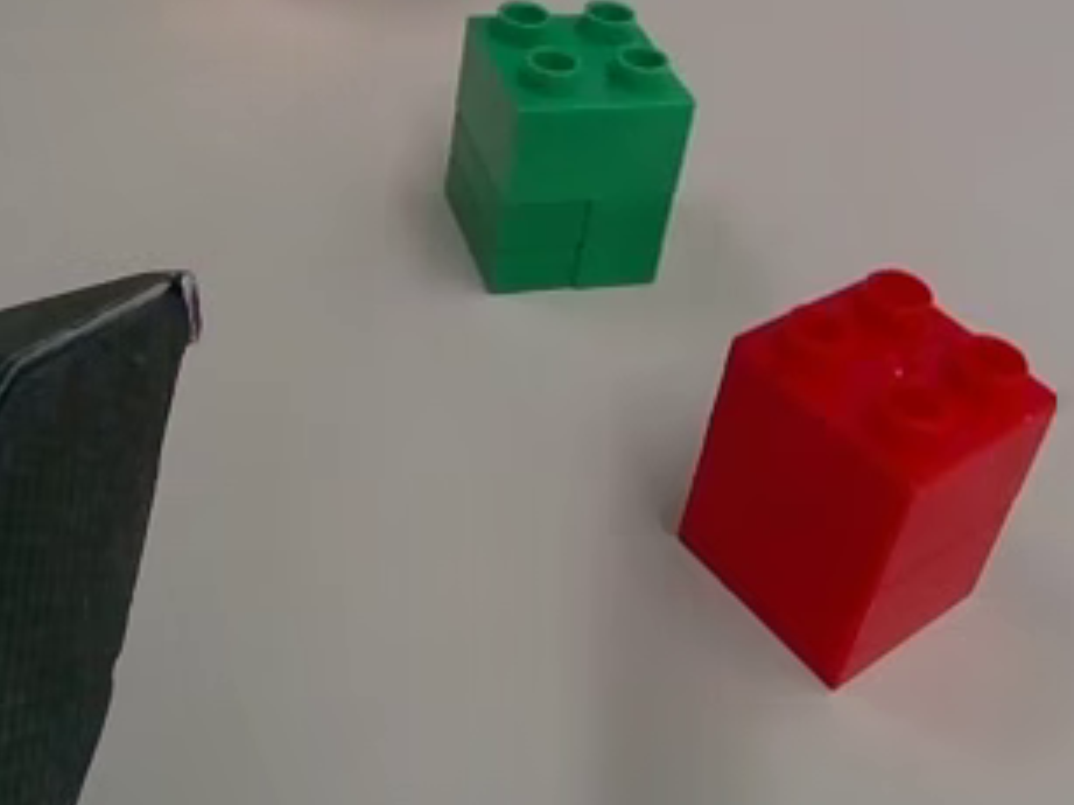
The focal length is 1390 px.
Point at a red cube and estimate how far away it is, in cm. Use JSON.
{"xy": [876, 428], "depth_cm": 16.8}
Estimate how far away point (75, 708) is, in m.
0.078
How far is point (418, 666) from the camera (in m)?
0.173
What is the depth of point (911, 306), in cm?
18.5
